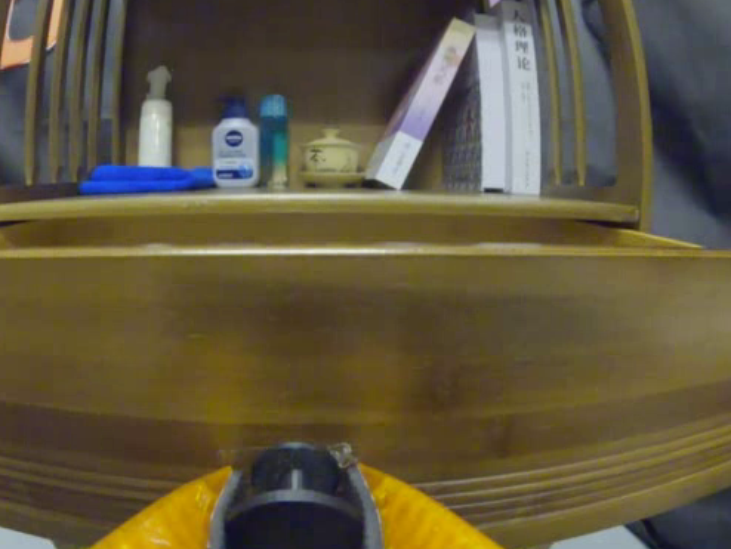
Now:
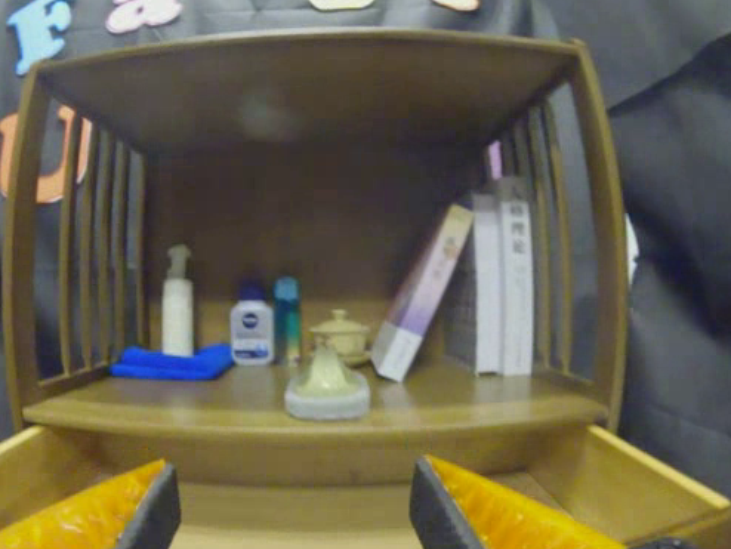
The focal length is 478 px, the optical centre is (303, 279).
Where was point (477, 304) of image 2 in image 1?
[480, 117]
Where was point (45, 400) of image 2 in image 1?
[1, 203]
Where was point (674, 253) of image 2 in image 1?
[673, 127]
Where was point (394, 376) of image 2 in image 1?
[390, 182]
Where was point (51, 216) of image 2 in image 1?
[25, 80]
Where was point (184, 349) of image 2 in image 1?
[160, 163]
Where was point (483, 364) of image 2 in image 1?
[487, 181]
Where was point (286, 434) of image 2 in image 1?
[275, 202]
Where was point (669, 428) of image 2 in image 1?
hidden
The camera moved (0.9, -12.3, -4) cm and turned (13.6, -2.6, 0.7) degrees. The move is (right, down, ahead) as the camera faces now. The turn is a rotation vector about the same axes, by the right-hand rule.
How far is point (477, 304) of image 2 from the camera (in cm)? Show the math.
In image 1: (480, 117)
Lens distortion: too large to triangulate
Depth ≈ 53.2 cm
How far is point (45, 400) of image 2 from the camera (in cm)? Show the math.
In image 1: (1, 203)
Lens distortion: too large to triangulate
Depth ≈ 40.4 cm
